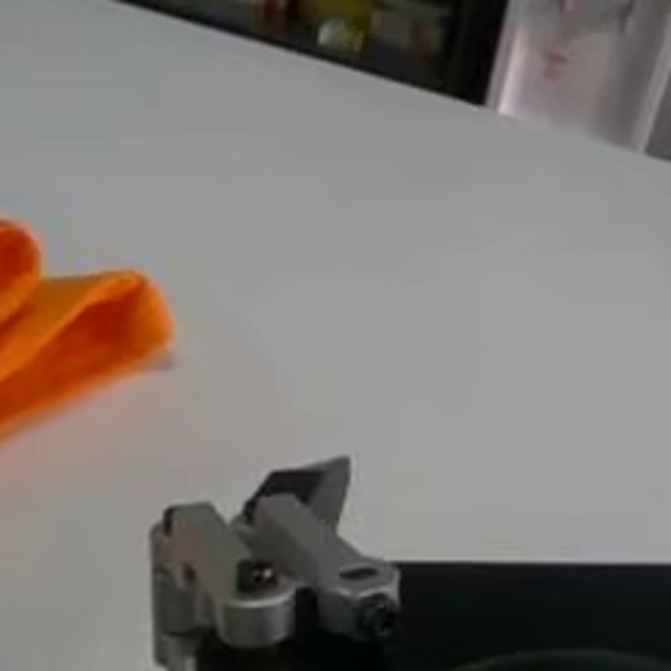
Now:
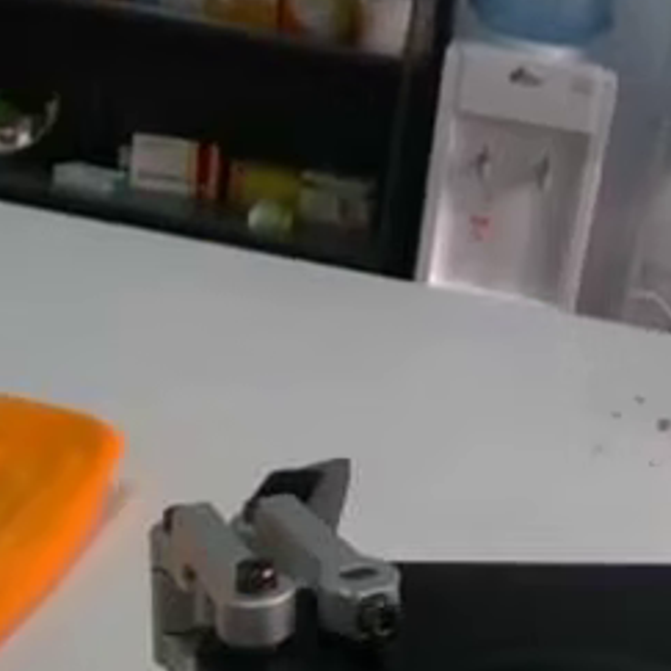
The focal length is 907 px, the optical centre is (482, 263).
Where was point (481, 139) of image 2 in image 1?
out of view
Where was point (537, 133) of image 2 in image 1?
out of view
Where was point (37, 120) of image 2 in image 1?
out of view
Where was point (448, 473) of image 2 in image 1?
[539, 309]
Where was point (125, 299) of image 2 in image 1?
[216, 105]
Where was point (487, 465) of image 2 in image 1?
[577, 305]
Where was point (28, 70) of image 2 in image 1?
out of view
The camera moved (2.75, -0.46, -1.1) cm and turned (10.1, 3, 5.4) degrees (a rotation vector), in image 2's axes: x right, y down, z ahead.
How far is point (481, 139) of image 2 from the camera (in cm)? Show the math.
Same point in image 1: out of view, so can't triangulate
Depth by eye ≈ 158.3 cm
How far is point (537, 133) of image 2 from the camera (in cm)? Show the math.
Same point in image 1: out of view, so can't triangulate
Depth by eye ≈ 157.3 cm
